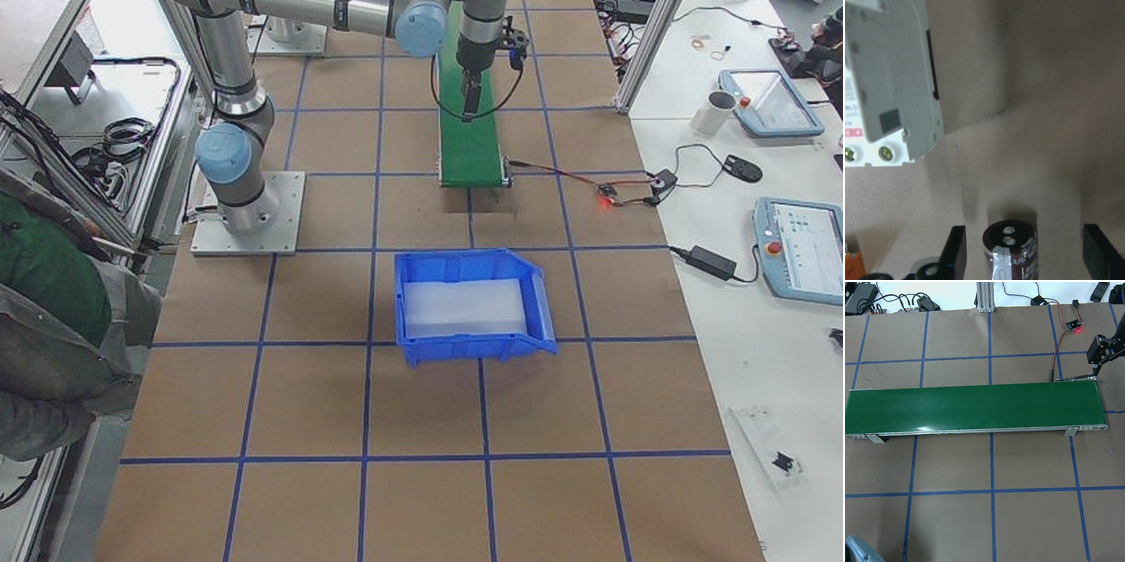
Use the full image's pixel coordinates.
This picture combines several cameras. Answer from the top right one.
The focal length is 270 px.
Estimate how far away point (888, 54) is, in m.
0.102
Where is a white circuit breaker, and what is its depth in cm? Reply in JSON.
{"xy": [879, 81], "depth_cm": 9.5}
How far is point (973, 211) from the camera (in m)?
0.167
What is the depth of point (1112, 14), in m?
0.126
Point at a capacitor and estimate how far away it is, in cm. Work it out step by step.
Position in the image: (1011, 252)
Edge pixels: (984, 249), (1038, 249)
Size in pixels = 1038 − 984 = 54 px
True size ≈ 2.9 cm
Distance from the camera = focal length × true size ÷ size in pixels = 270 × 2.9 ÷ 54 = 14.5 cm
